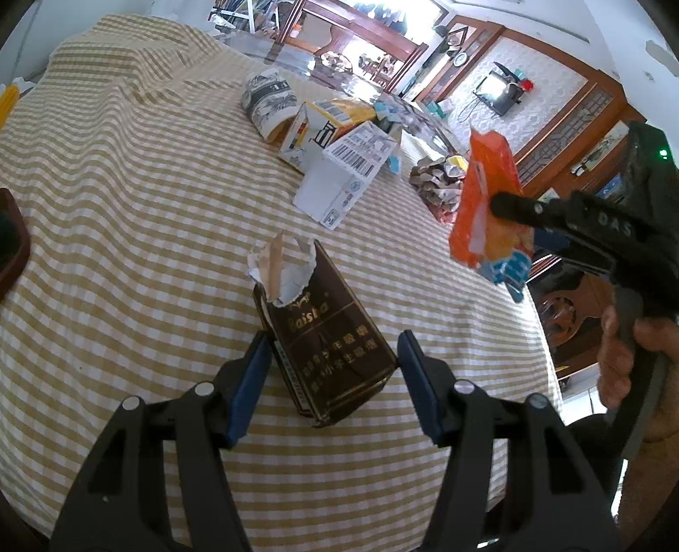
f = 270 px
Q: Tell me if the spot at (258, 121) is nearer to the camera than 0.43 metres.
A: yes
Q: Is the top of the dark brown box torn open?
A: Yes, the top of the dark brown box is torn open.
Q: From the camera, how far is the spot at (419, 211)? Tell me briefly.
A: The spot at (419, 211) is at a depth of 0.297 metres.
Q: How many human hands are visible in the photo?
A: One hand
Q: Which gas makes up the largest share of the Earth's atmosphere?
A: Nitrogen
Q: Determine the distance from the tan-and-white checked tablecloth at (120, 213) to the spot at (235, 181). Answer in a sentence.
A: Measured in 3D, the distance from the tan-and-white checked tablecloth at (120, 213) to the spot at (235, 181) is 0.088 metres.
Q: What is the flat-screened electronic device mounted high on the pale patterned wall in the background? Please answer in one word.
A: Television
